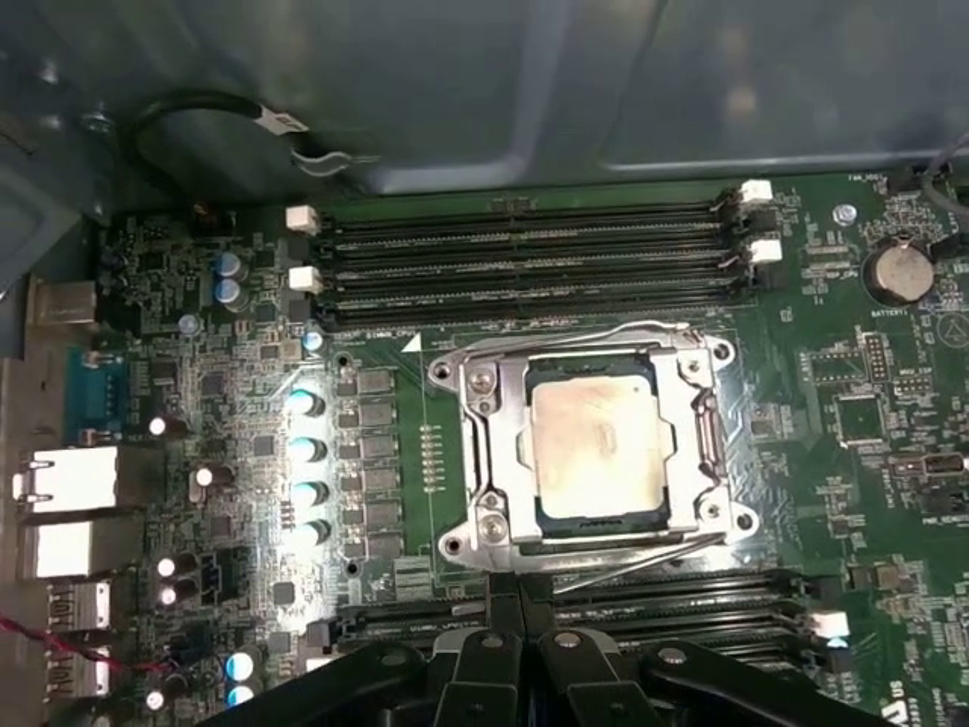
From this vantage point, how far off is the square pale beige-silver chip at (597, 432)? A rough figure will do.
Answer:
19 centimeters
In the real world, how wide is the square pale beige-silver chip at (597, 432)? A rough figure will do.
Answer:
4 centimeters
